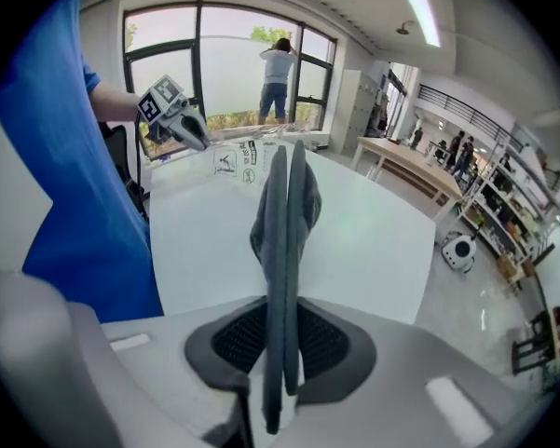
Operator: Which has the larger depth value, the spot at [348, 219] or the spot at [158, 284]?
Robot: the spot at [348, 219]
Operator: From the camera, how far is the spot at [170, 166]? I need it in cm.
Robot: 42.1 centimetres
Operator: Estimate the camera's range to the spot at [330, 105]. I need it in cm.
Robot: 236.4 centimetres
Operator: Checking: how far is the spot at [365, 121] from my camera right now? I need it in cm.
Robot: 243.9 centimetres
